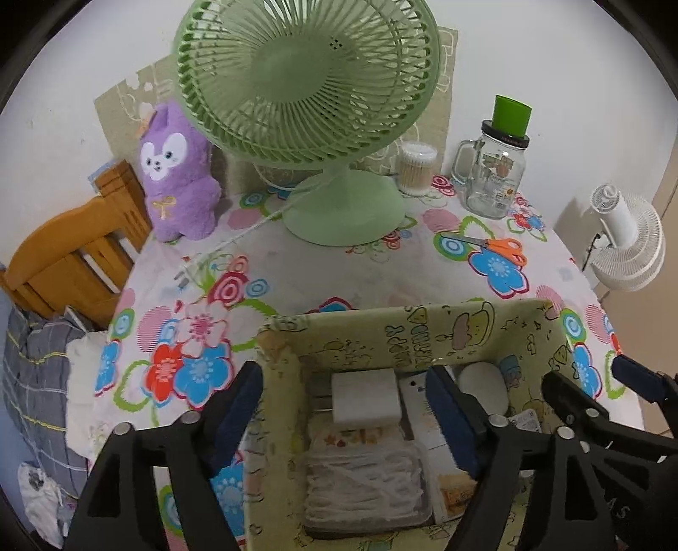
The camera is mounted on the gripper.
For my lab report, what is the width of the white charger cube at <367, 401>?
a: 0.047m b: 0.027m c: 0.080m
=> a
Which has the larger depth value, the purple plush toy at <178, 178> or the yellow-green cartoon-print fabric box at <403, 316>?
a: the yellow-green cartoon-print fabric box b: the purple plush toy
=> b
Please report the distance between the lens and the white charger cube at <367, 401>.
a: 0.087m b: 0.166m
=> b
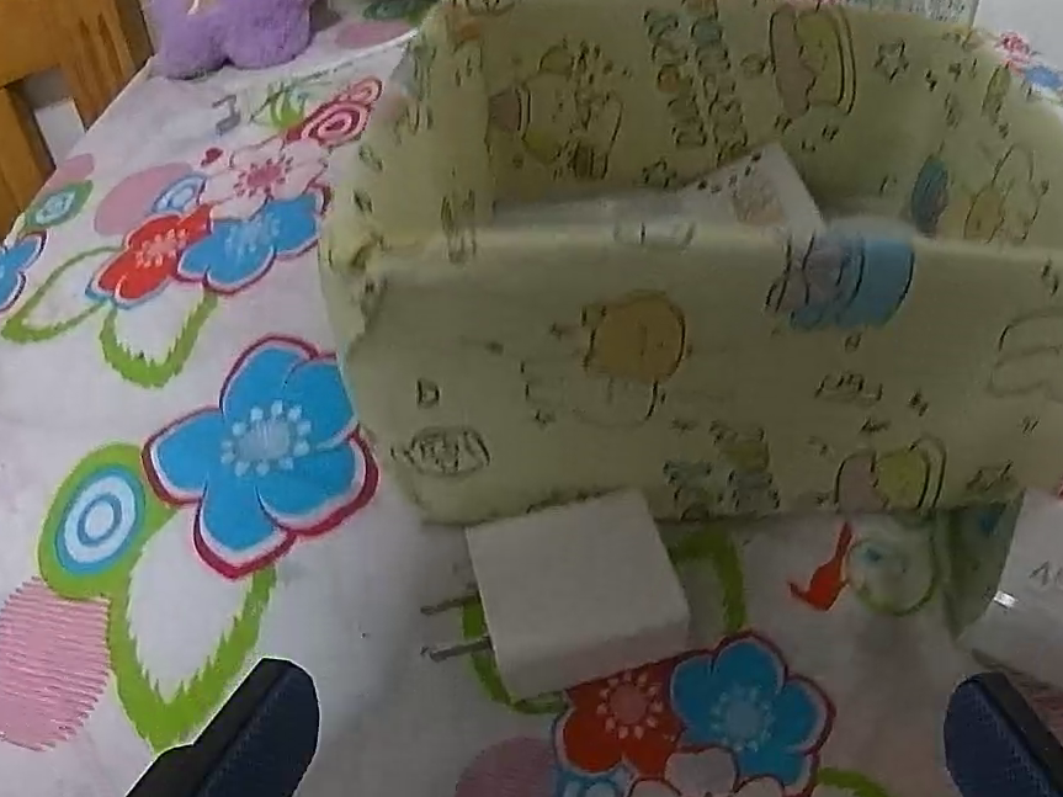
For my lab report, what is the width of the white plug charger at <575, 594>?
a: 0.018m b: 0.045m c: 0.029m d: 0.012m
=> b
Please report the distance between the lens and the white plug charger at <575, 594>.
a: 0.170m b: 0.050m c: 0.092m d: 0.316m
=> a
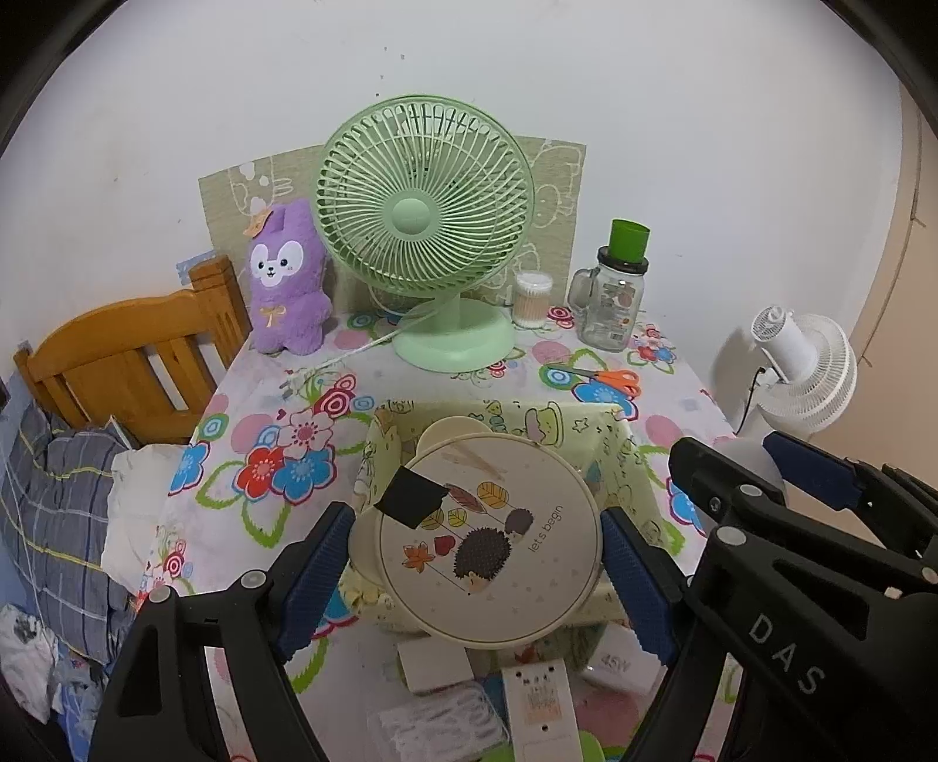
Please report the distance between the lens and the purple plush at <286, 281>.
a: 0.041m b: 0.089m c: 0.193m d: 0.417m
=> d
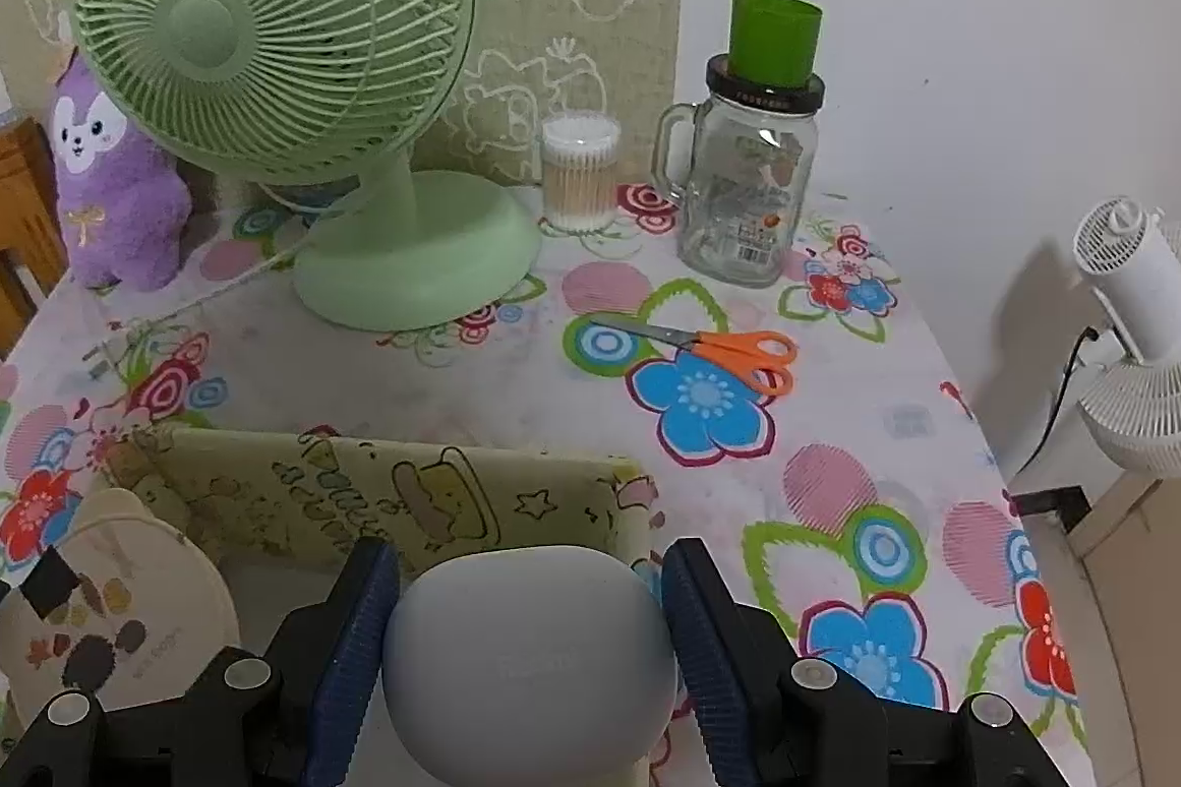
Please report the distance between the lens and the green desk fan at <292, 34>.
a: 0.061m b: 0.204m c: 0.112m d: 0.034m
=> b
